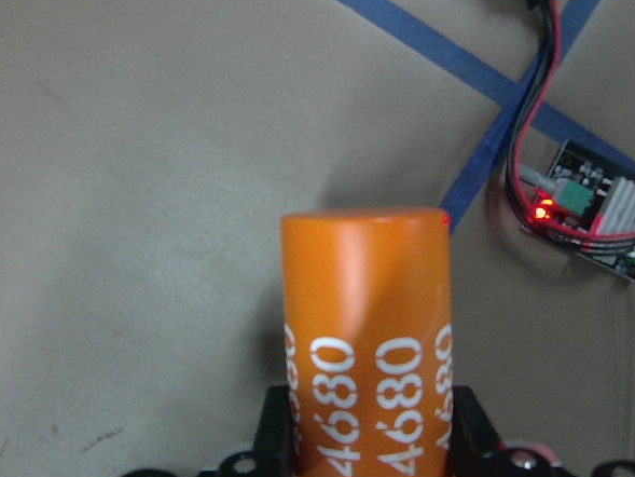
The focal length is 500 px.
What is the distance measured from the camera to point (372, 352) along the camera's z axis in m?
0.12

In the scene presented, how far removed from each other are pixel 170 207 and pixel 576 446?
0.18 meters

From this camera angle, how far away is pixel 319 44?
0.591 ft

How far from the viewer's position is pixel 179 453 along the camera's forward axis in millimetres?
193

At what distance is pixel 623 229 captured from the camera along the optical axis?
17.8 centimetres

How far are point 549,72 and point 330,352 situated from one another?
132 millimetres

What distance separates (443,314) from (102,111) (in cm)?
13.7

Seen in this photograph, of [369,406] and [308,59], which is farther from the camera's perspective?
[308,59]

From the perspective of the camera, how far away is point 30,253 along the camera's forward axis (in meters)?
0.18

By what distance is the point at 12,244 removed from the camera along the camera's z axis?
18.3 cm

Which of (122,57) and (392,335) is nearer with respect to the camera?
(392,335)

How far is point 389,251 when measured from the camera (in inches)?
4.67

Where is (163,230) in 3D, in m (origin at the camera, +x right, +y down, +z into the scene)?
(-0.057, -0.003, 0.185)

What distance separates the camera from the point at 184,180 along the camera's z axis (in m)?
0.18

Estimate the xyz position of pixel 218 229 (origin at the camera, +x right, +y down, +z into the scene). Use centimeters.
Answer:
(-3.7, -0.3, 18.5)

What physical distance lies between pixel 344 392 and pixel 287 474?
0.03 metres

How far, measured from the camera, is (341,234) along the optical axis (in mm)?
120

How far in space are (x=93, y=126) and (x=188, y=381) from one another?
0.327ft

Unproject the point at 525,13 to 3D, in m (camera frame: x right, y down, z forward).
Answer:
(0.076, -0.083, 0.181)

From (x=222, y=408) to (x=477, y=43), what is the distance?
0.17 metres
